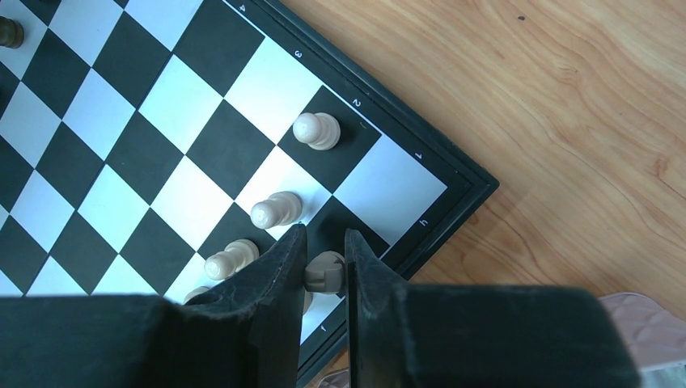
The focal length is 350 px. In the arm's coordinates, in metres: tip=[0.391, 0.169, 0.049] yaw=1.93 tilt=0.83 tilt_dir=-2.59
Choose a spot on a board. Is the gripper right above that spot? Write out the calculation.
Board: pixel (158, 89)
Spot straight below the gripper: (332, 229)
Error right in the picture ≈ -0.090 m
Error up in the picture ≈ 0.069 m
Picture right, in the arm's axes = (cos(yaw), sin(yaw)) = (cos(1.93), sin(1.93)) = (-0.352, 0.936)
Picture up, in the arm's axes = (-sin(yaw), cos(yaw)) = (-0.936, -0.352)
Move = error right · picture right + error up · picture up = -0.090 · (-0.352, 0.936) + 0.069 · (-0.936, -0.352) = (-0.033, -0.109) m
New position = tip + move = (0.391, 0.169) + (-0.033, -0.109) = (0.358, 0.060) m
Length of the move = √((-0.033)² + (-0.109)²) = 0.114 m
Lined up (within 0.02 m)? 0.114 ≥ 0.02, so no
